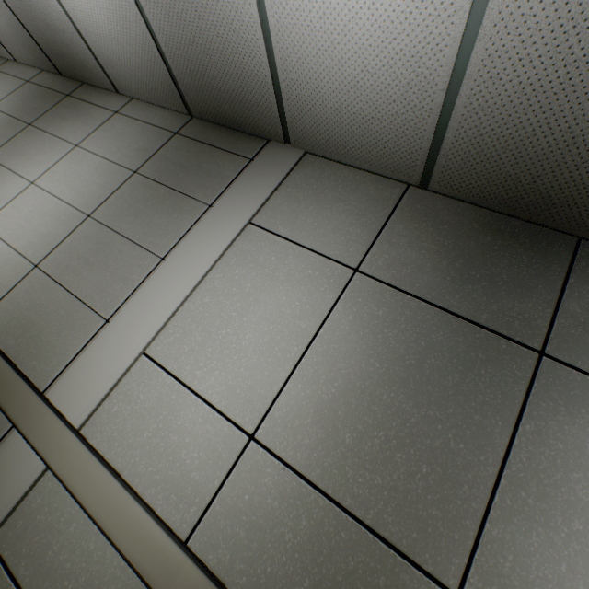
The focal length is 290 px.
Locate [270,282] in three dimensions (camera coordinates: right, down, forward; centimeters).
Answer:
(-14, -7, 170)

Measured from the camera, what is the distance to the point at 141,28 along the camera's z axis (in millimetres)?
2020

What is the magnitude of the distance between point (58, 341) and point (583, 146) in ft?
9.07

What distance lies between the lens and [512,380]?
50.8 inches

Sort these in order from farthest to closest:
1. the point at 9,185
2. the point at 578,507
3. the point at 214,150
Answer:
the point at 9,185
the point at 214,150
the point at 578,507

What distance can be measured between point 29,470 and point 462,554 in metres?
1.91

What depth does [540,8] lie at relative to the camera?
97cm

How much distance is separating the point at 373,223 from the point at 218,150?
1.36 meters

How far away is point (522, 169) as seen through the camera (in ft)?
4.59

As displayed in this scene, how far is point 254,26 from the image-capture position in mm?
1558

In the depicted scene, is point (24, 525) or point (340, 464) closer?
point (340, 464)

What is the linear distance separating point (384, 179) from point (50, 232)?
240 centimetres

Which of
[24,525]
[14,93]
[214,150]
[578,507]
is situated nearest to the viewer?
[578,507]

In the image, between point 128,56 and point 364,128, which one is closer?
point 364,128

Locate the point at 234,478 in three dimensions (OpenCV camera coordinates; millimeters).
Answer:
(-264, 803, 1288)

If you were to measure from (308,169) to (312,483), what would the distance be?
185 cm

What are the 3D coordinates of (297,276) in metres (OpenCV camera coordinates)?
(0.02, -0.10, 1.69)

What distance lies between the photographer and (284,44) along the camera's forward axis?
1548mm

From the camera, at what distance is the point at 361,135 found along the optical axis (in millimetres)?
1738

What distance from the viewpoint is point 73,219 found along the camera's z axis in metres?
2.19

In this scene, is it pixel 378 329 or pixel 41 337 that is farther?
pixel 41 337

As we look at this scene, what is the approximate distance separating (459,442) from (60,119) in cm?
409

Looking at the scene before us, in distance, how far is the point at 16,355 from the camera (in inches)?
68.3
